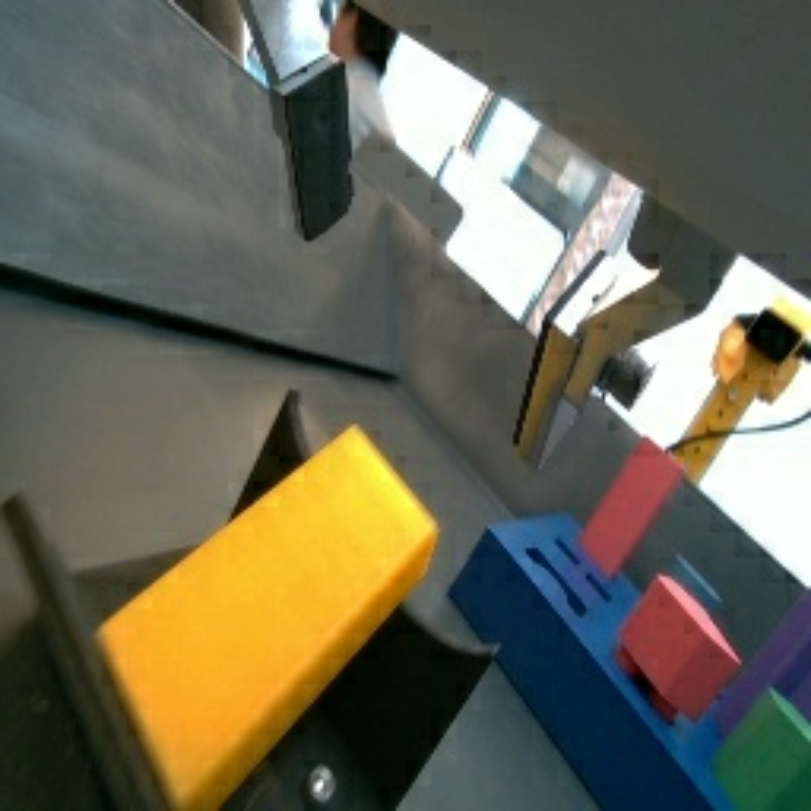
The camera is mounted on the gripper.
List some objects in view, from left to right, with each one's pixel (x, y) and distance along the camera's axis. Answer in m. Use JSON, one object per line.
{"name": "blue shape sorter box", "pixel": [527, 587], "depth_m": 0.330}
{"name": "red rectangular block", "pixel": [632, 502], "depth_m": 0.453}
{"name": "red rectangular block", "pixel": [676, 644], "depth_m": 0.300}
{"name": "purple block", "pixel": [784, 663], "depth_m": 0.332}

